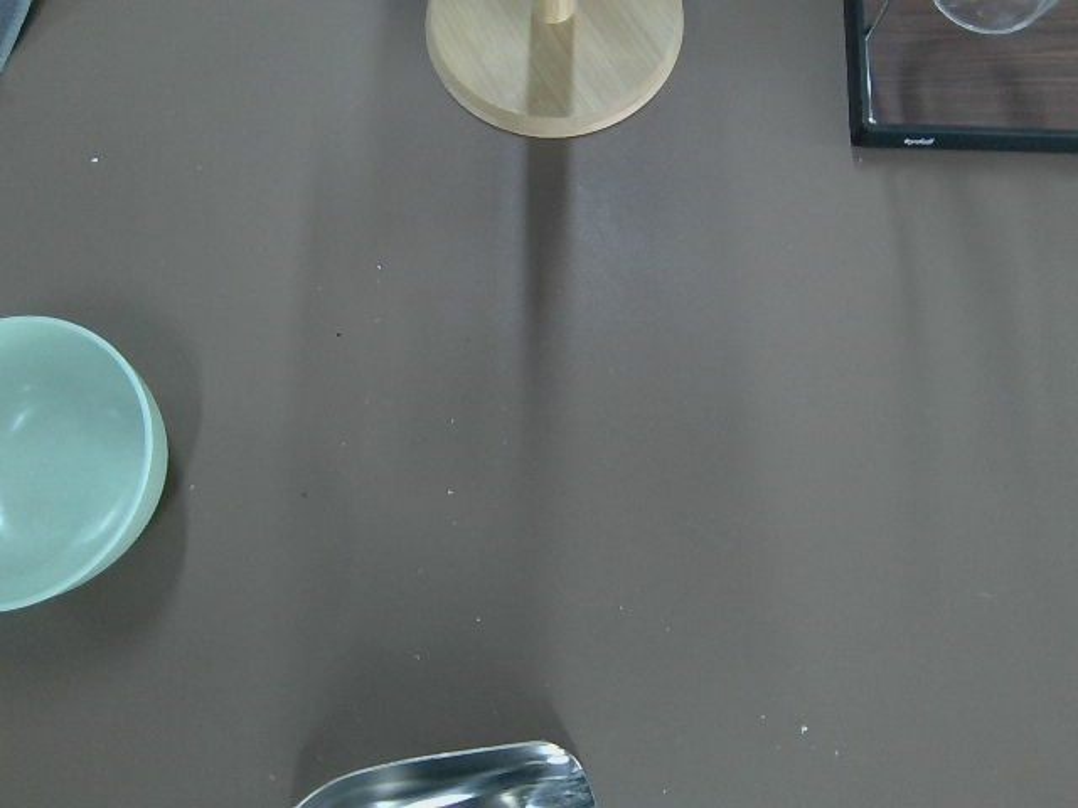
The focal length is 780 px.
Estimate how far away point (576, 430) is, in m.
0.407
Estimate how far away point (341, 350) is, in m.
0.420
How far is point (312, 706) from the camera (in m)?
0.376
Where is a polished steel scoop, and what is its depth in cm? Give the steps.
Location: (517, 775)
Endpoints: (346, 775), (585, 775)
Span in the image = 585 - 346 = 239 px
Real span ≈ 10.7 cm
Distance from the camera = focal length * real span / span in the image = 780 * 10.7 / 239 = 34.9 cm
